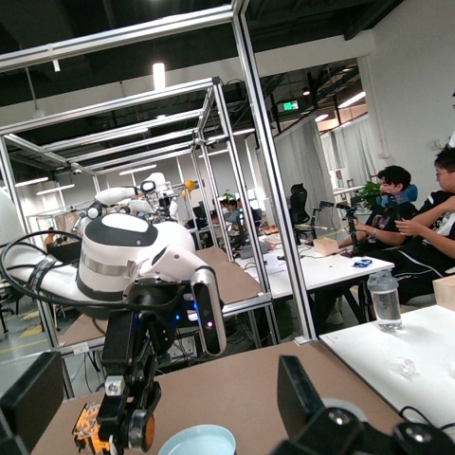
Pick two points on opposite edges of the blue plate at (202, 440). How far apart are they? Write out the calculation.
Real span ~ 15.4 cm
Edge pixels: (168, 439), (234, 439)
Span in pixels = 234 - 168 = 66 px
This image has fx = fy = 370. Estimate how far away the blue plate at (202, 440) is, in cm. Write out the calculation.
Depth = focal length * real span / span in pixels = 370 * 15.4 / 66 = 86.3 cm
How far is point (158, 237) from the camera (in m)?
0.49
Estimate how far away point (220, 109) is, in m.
1.91
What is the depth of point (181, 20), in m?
1.25
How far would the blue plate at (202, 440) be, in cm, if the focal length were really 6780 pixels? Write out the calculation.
Depth = focal length * real span / span in pixels = 6780 * 15.4 / 66 = 1582.0 cm
